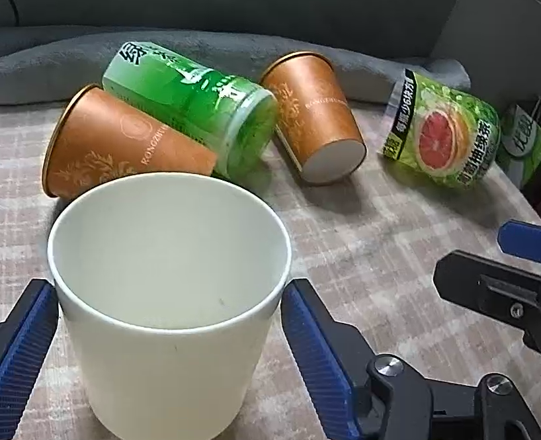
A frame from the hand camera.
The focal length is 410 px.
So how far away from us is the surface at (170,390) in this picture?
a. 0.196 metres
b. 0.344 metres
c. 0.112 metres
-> c
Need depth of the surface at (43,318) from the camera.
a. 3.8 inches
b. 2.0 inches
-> a
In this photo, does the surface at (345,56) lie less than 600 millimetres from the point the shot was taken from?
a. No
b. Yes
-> b
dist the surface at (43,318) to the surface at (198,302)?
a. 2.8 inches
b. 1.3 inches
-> a
